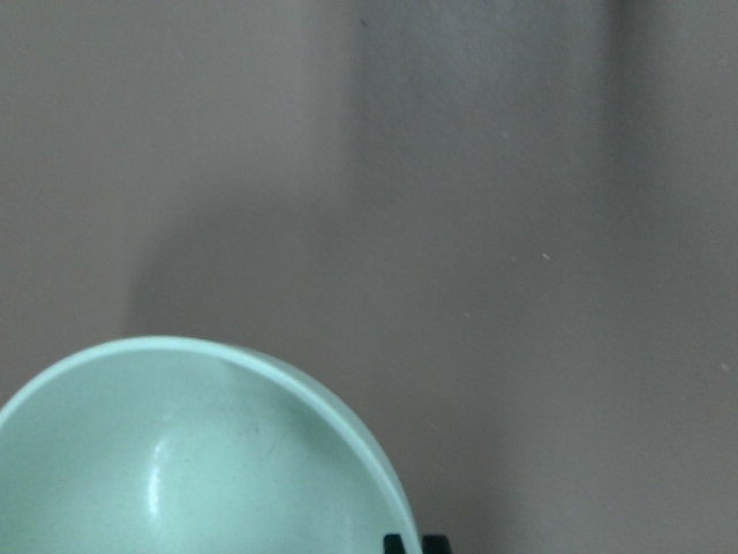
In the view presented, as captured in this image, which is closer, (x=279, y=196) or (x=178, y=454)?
(x=178, y=454)

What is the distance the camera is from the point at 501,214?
21.8 cm

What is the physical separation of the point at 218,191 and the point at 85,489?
127mm

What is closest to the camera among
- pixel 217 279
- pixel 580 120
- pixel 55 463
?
pixel 55 463

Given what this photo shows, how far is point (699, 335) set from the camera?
209 millimetres

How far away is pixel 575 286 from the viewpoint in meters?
0.215

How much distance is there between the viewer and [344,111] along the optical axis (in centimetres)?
22.5

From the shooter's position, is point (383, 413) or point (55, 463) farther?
point (383, 413)

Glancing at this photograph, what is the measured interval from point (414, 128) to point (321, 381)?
11.4cm

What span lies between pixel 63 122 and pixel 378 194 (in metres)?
0.146

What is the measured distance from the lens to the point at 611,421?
0.703 feet

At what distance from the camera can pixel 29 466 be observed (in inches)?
7.26

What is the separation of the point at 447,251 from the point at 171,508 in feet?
0.489

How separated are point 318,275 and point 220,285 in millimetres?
44

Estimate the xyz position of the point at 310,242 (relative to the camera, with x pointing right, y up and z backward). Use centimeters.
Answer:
(-2.6, 1.4, -22.8)

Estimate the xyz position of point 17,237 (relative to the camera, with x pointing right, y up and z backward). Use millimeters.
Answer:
(-159, 17, -240)

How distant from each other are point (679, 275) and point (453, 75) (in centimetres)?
12.0

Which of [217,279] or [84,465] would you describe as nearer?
[84,465]

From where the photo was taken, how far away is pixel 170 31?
0.763 ft

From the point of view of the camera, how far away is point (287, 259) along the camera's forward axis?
0.229m

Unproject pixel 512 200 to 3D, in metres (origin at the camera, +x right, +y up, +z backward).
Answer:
(0.058, 0.031, -0.217)

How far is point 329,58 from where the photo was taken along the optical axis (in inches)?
8.86

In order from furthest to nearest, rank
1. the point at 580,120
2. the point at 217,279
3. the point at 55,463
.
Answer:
1. the point at 217,279
2. the point at 580,120
3. the point at 55,463
